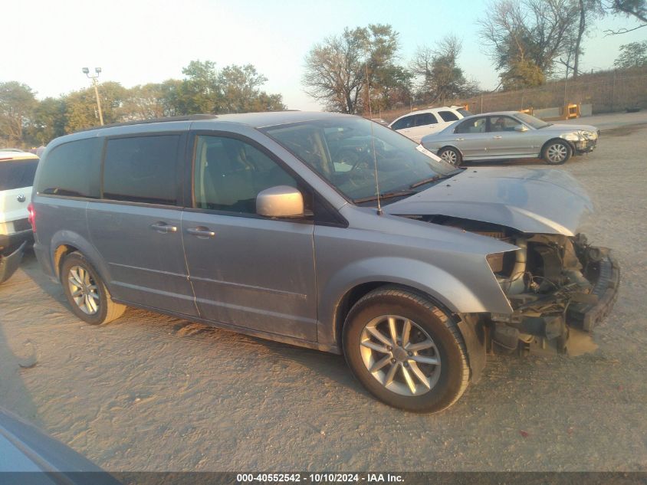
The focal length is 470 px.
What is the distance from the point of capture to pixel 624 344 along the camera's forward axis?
11.1 feet

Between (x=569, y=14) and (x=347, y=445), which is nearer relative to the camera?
(x=347, y=445)

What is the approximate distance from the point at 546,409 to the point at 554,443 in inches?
12.0

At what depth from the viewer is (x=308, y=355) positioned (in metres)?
3.78

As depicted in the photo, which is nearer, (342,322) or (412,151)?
(342,322)

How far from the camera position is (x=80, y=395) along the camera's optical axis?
3500 mm

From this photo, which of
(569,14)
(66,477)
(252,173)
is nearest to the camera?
(66,477)

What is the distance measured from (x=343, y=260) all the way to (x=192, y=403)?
4.87ft

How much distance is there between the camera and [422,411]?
2.90 m

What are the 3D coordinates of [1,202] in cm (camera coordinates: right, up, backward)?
(-475, 59, -689)

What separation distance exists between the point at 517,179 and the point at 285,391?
2.30m

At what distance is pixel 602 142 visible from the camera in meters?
16.4

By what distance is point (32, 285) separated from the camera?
6468 mm

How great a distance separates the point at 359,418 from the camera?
2.94m

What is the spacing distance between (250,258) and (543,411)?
6.93ft

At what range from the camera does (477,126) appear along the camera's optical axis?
13.4 metres

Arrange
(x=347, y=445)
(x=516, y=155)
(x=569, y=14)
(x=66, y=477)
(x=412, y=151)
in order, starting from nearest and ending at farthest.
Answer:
(x=66, y=477) < (x=347, y=445) < (x=412, y=151) < (x=516, y=155) < (x=569, y=14)

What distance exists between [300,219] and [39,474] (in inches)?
77.9

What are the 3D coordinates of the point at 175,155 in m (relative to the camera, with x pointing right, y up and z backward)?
(-1.18, 0.70, -3.73)

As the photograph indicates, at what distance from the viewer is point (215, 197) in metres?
3.54

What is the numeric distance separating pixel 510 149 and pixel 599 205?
6039 millimetres

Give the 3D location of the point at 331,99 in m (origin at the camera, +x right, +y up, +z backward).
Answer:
(0.68, 11.99, -39.00)

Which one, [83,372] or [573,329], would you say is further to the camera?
[83,372]
